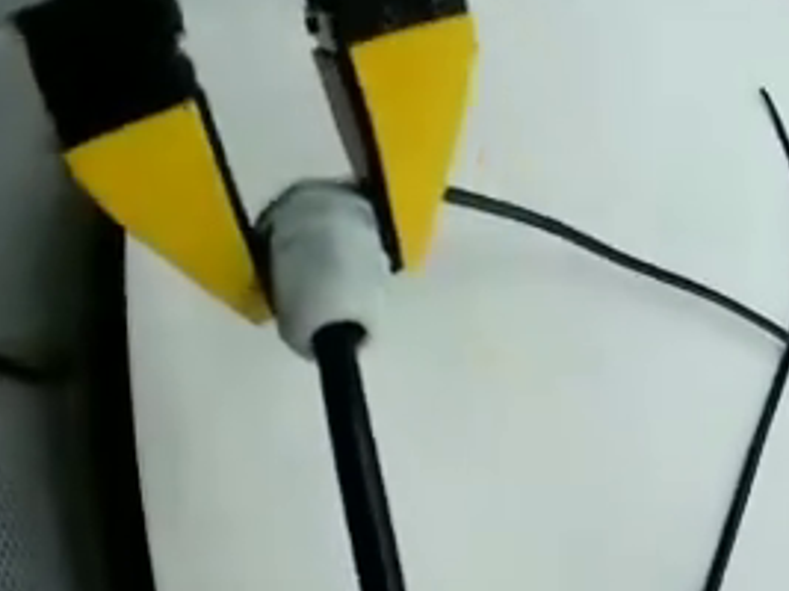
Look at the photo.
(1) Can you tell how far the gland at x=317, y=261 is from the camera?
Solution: It's roughly 9.7 centimeters from the lens.
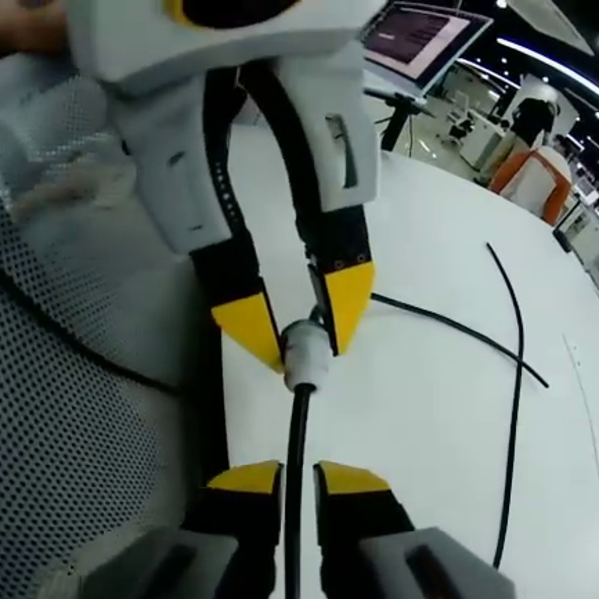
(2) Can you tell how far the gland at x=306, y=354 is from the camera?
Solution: It's roughly 11.9 centimeters from the lens.
